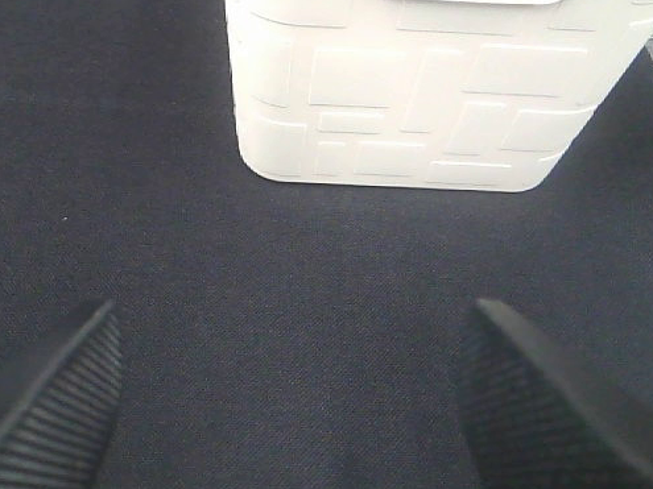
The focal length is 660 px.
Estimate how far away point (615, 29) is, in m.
0.319
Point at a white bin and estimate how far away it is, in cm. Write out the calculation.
Pixel: (422, 81)
Edge pixels: (228, 37), (649, 37)
Size in the image = 649 − 228 = 421 px
Physical size ≈ 20.8 cm
Depth = focal length × physical size / size in the image = 660 × 20.8 / 421 = 32.6 cm
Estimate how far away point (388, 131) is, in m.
0.390
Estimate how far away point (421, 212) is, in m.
0.441
